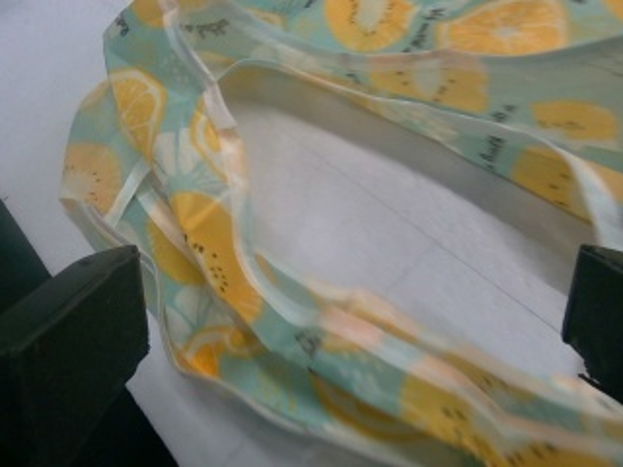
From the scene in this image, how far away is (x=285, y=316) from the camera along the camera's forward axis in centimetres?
12.6

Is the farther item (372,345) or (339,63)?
(339,63)

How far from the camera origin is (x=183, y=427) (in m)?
0.133

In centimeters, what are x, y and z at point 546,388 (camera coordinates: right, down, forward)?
(6.6, 4.4, 11.8)

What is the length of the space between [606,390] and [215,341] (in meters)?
0.103

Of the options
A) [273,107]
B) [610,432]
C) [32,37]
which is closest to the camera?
[610,432]

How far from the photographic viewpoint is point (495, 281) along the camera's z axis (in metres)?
0.140

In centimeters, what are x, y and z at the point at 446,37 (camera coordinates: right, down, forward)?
(6.2, -9.0, 19.3)

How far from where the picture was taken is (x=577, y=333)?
0.087 m

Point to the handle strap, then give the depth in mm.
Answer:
(224, 242), 133 mm

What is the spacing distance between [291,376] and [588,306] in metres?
0.077

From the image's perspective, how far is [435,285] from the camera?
14.2cm

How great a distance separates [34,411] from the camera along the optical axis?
5.7 cm

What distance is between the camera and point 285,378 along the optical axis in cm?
12.4

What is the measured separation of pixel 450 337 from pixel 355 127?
94mm

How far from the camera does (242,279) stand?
13.2 centimetres

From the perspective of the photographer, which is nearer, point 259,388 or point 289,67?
point 259,388

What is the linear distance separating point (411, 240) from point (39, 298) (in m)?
0.115
